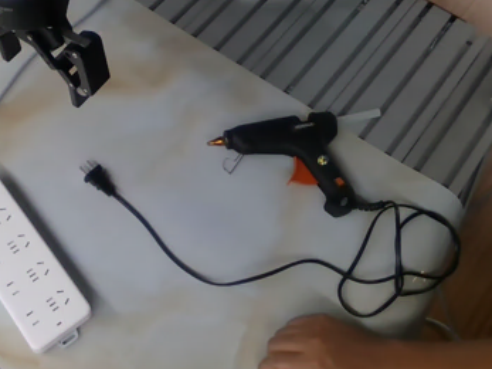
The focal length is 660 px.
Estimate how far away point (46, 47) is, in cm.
56.9
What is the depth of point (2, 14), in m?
0.52
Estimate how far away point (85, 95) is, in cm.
61.5
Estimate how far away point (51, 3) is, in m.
0.52
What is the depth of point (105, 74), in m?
0.59
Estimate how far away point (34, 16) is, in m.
0.52
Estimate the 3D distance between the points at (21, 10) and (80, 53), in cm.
5.8
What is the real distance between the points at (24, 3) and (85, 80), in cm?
9.0
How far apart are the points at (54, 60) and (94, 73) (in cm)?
3.7
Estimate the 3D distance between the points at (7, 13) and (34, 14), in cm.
2.1
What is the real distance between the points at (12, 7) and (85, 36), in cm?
6.6
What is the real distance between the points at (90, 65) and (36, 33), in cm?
5.5
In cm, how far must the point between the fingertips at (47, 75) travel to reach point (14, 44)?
4.6
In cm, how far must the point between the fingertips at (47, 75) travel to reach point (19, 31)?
7.4
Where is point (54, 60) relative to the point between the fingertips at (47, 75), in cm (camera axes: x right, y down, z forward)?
2.0, -0.7, -7.6
